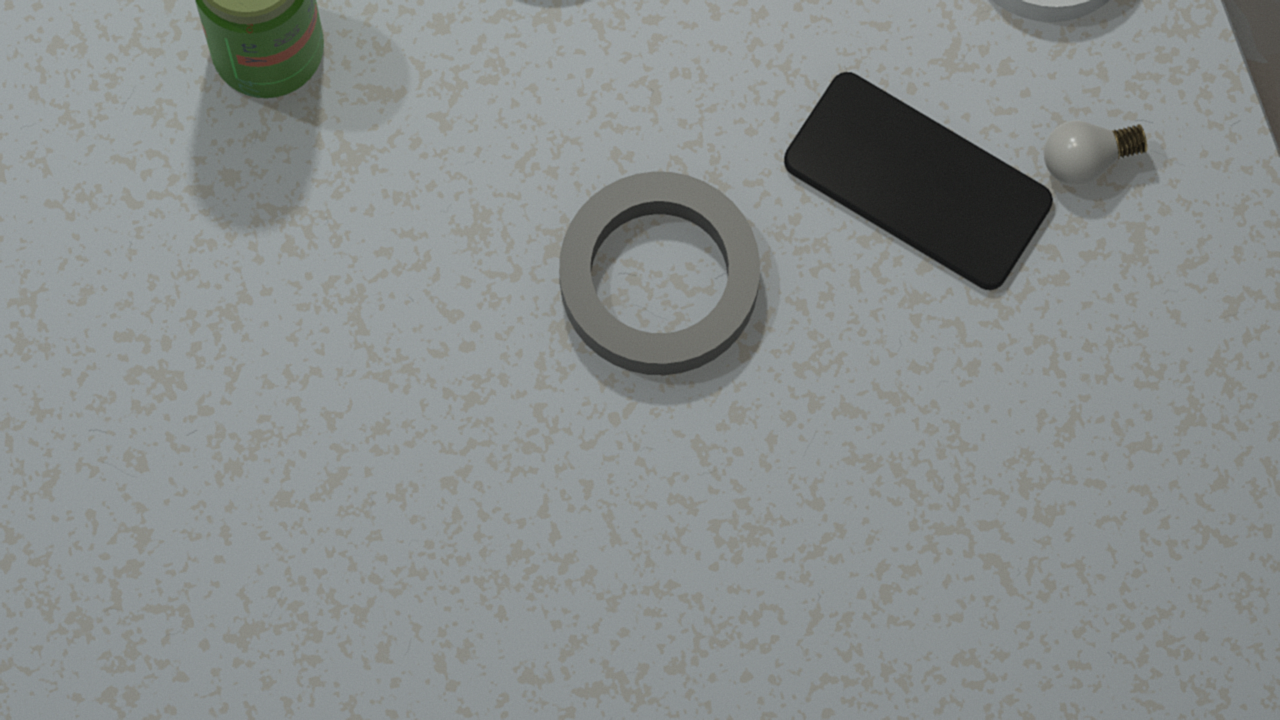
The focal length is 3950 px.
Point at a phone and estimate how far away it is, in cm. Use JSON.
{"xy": [918, 180], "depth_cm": 219.6}
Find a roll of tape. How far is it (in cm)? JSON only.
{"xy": [659, 201], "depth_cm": 217.6}
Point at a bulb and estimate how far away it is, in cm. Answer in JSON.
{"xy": [1089, 150], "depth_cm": 217.3}
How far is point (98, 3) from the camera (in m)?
2.231
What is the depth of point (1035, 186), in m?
2.195
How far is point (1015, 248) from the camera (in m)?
2.186
